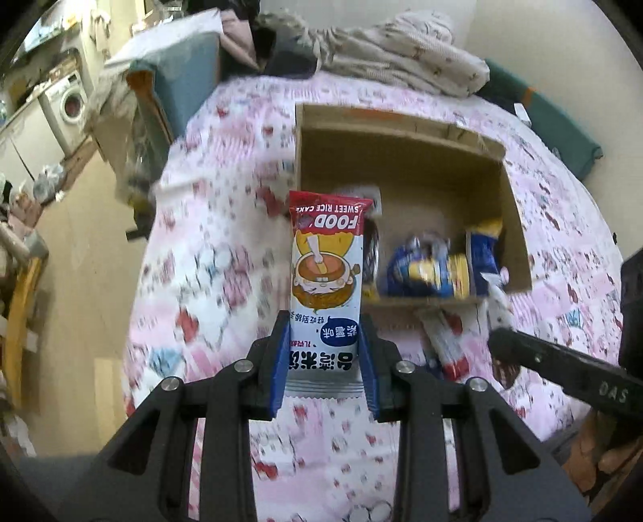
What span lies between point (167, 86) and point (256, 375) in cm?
49.5

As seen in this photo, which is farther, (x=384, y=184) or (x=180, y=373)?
(x=384, y=184)

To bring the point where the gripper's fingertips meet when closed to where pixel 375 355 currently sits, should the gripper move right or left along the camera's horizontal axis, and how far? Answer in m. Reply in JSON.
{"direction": "right", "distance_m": 0.020}

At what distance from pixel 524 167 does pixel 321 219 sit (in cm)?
77.5

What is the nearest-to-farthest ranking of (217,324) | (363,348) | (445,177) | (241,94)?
(363,348) < (217,324) < (445,177) < (241,94)

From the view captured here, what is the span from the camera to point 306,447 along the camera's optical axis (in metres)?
0.197

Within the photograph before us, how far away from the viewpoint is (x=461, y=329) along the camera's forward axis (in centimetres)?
28.3

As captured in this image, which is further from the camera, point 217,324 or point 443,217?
point 443,217

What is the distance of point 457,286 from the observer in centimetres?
25.2

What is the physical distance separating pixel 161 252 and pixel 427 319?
38.1cm

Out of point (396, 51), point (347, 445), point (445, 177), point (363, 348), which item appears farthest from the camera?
point (396, 51)

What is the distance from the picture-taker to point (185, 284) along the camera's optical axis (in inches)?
11.00

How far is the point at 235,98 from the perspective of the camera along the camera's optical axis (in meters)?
0.552

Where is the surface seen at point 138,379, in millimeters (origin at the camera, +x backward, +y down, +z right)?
(-204, 143, -218)

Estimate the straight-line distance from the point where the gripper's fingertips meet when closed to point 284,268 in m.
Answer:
0.186

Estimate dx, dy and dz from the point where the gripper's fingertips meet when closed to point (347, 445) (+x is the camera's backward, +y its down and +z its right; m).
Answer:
(-0.071, 0.159, 0.026)

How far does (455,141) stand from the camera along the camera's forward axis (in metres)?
0.378

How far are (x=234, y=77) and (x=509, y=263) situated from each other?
96.8 cm

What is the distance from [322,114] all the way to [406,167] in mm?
190

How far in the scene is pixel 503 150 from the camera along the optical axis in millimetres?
261

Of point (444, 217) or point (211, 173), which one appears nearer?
point (444, 217)

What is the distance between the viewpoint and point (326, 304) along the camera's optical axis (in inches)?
4.42

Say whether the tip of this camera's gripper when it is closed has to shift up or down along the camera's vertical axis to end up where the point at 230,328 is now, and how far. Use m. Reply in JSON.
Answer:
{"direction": "down", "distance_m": 0.044}

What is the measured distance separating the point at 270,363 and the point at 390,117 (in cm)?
44.7

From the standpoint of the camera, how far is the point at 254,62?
2.134ft

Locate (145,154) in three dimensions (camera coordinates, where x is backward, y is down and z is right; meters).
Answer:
(-0.474, -0.264, -0.457)

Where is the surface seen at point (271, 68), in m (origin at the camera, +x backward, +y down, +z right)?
(-0.642, -0.640, -0.175)
